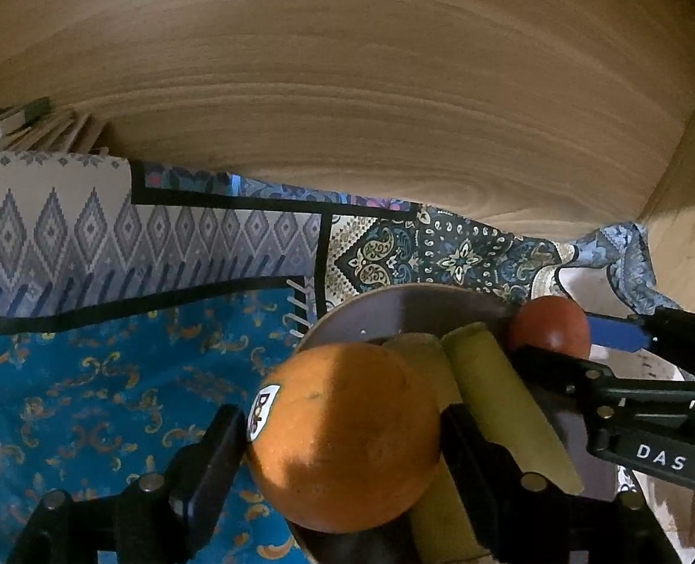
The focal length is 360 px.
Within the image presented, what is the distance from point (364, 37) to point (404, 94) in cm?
4.6

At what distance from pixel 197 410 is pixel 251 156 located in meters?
0.147

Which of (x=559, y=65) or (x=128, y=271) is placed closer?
(x=128, y=271)

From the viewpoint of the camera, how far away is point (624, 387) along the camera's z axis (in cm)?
10.7

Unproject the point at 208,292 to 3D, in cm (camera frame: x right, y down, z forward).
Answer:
(-7.1, 0.4, 17.5)

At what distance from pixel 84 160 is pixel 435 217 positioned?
8.97 inches

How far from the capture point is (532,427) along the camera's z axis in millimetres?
140

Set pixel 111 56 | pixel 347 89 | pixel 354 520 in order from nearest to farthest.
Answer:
1. pixel 354 520
2. pixel 111 56
3. pixel 347 89

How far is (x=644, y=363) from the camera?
23.7cm

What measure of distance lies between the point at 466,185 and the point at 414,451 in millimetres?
219

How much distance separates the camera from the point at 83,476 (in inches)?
4.35

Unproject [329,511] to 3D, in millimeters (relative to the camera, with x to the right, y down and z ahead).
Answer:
(-5, 64, 86)

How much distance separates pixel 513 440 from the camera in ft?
0.449

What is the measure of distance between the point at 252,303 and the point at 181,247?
6.2 cm

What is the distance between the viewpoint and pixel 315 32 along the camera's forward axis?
16.1 cm

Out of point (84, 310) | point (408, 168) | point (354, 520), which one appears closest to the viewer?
point (354, 520)

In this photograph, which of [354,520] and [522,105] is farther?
[522,105]

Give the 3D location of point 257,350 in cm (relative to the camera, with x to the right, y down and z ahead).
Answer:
(-5.1, 3.8, 19.7)

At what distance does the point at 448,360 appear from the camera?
0.166 meters

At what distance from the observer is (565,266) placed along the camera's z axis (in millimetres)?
301

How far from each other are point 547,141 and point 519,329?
0.557 feet

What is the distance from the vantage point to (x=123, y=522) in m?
0.051
